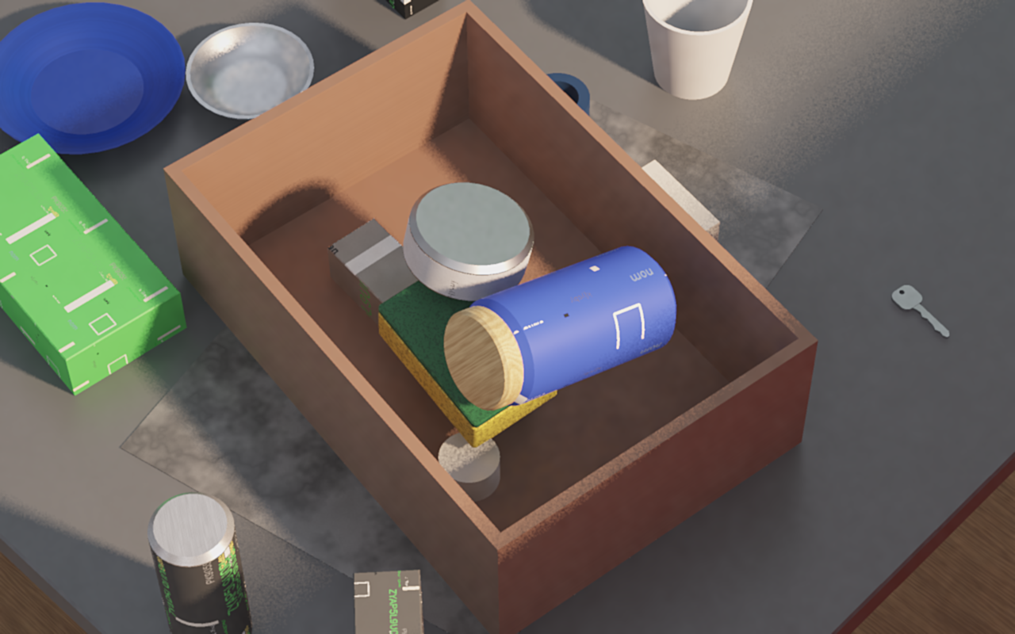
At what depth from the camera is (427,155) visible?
187.0cm

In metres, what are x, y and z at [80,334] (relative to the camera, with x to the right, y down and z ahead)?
(-0.294, 0.012, 1.726)

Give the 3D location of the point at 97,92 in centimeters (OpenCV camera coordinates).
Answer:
(-31.2, -17.1, 190.8)

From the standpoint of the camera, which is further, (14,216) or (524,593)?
(14,216)

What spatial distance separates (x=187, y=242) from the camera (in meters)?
1.756

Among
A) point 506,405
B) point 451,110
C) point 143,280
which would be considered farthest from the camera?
point 451,110

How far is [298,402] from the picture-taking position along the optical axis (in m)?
1.730

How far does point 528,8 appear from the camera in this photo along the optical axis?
6.438 ft

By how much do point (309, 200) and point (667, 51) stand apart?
0.288 metres

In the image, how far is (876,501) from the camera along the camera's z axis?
1694 millimetres

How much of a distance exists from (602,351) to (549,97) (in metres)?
0.224

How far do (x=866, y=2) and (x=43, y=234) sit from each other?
2.183 feet

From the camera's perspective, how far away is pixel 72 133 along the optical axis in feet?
6.181

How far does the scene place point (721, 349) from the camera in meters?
1.730

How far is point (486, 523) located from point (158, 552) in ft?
0.658

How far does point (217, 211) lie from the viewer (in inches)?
66.52

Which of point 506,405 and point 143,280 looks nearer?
point 506,405
